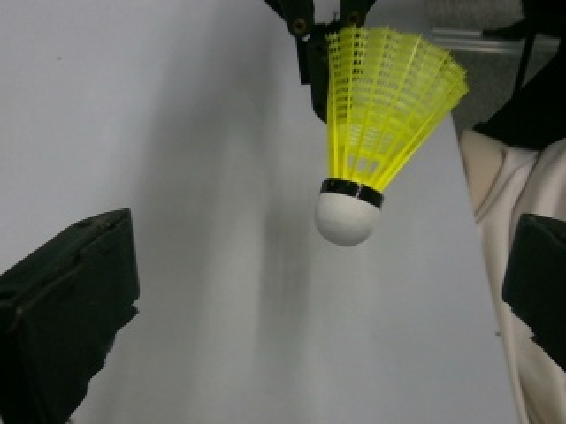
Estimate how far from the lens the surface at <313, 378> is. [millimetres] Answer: I'd say 206 millimetres.
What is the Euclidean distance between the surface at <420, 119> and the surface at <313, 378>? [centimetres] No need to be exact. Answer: Roughly 14 centimetres in a straight line.
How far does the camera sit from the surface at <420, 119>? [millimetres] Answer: Roughly 154 millimetres from the viewpoint.
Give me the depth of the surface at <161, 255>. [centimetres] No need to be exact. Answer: Looks like 24 centimetres.
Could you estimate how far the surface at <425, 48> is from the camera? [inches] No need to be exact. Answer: Around 6 inches.
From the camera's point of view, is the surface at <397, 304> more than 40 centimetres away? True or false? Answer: False.
